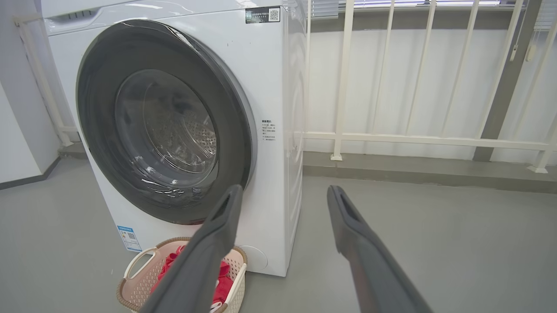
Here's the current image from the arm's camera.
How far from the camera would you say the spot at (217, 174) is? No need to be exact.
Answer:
The spot at (217, 174) sits about 21in away.
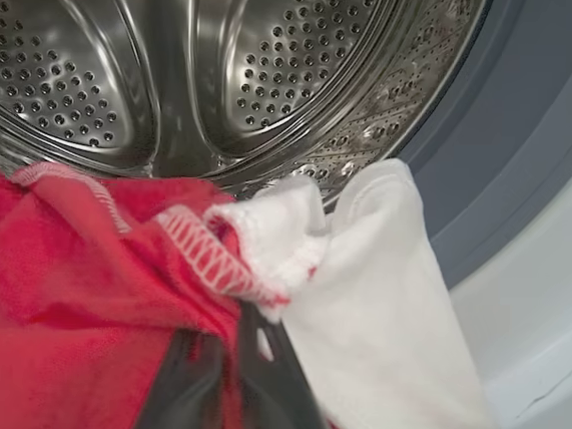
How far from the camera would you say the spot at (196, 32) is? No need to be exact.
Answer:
The spot at (196, 32) sits about 18in away.
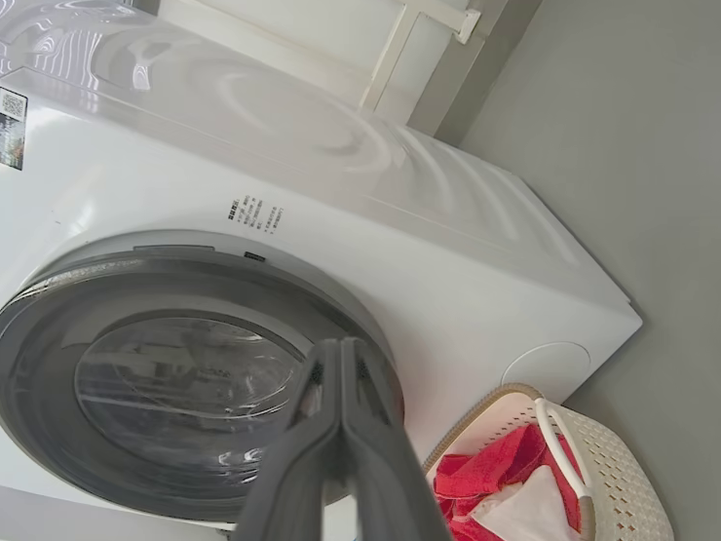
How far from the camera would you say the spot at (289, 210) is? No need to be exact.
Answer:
The spot at (289, 210) sits about 18in away.
